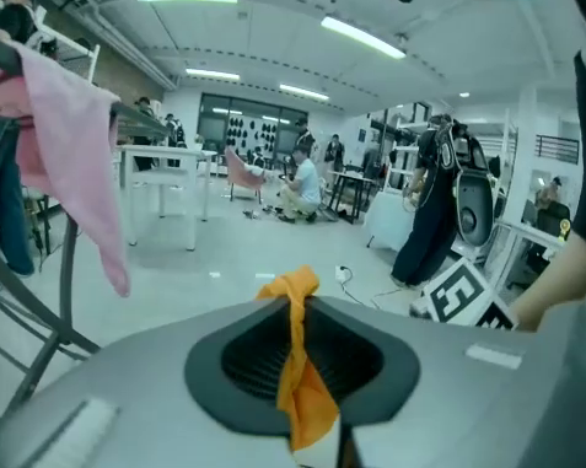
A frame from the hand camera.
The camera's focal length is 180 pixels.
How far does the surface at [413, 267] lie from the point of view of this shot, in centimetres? 131.4 cm
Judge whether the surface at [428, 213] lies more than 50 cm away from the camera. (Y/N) Y
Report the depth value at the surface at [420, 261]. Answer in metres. 1.279 m
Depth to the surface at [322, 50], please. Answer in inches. 90.1 in
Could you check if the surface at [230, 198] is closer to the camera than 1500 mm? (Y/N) N
